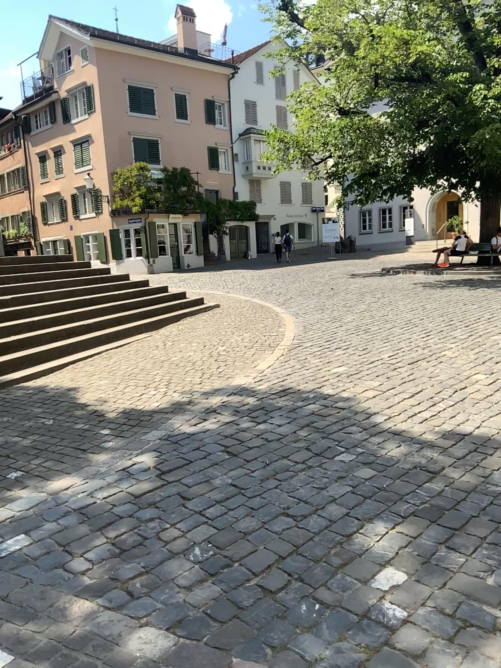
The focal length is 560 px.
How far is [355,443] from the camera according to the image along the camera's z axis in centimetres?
389

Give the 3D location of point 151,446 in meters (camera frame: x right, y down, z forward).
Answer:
(-0.74, 0.84, 4.10)

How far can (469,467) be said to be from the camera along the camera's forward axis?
11.2 feet

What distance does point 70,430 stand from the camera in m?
4.55

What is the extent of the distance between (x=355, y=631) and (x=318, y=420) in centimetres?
234

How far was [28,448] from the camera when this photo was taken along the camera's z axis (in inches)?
166

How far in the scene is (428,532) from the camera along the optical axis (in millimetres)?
2746

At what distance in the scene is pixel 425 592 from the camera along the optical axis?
7.56 feet

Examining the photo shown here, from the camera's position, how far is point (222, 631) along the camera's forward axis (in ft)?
7.01

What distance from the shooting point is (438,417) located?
4.26 metres

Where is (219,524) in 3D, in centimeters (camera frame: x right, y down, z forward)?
(-17, 101, 293)

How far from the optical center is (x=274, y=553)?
264 cm

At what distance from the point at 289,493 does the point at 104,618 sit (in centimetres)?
130

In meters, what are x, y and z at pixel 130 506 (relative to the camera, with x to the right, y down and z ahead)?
(-0.69, 0.99, 3.18)

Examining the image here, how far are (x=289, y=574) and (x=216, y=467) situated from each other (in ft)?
4.11

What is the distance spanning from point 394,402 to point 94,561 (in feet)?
9.40

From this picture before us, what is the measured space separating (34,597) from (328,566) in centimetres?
129
